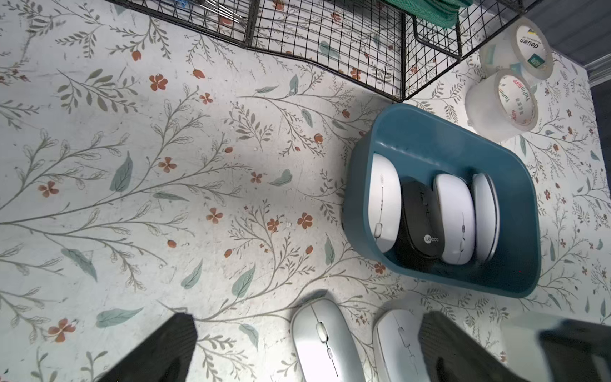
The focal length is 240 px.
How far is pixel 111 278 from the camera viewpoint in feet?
0.647

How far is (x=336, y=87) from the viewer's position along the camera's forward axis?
12.10 inches

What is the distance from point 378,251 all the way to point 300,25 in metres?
0.273

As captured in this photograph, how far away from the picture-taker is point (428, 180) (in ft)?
1.074

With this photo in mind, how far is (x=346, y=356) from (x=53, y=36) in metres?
0.382

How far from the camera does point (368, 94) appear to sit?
324 mm

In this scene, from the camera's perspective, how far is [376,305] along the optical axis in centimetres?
27.4

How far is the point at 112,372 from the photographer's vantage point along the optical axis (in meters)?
0.065

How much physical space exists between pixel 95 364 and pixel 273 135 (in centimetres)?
23.7

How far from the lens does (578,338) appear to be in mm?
123

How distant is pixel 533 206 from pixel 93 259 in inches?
18.38

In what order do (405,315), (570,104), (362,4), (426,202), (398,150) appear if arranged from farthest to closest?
1. (570,104)
2. (362,4)
3. (398,150)
4. (426,202)
5. (405,315)

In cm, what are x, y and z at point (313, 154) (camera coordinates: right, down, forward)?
(1.0, -4.0, 28.0)

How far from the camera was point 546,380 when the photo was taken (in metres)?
0.129

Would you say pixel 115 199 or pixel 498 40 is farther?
pixel 498 40

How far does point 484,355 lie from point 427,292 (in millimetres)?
261

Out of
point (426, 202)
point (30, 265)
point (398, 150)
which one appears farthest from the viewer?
point (398, 150)

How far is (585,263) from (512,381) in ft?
1.870

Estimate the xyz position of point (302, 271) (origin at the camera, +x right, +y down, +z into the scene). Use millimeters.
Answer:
(-3, 78, 252)

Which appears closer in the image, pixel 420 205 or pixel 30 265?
pixel 30 265

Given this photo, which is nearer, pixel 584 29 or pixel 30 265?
pixel 30 265

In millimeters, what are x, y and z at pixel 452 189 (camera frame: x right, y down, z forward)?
(190, -2, 312)

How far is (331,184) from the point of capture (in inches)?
11.05
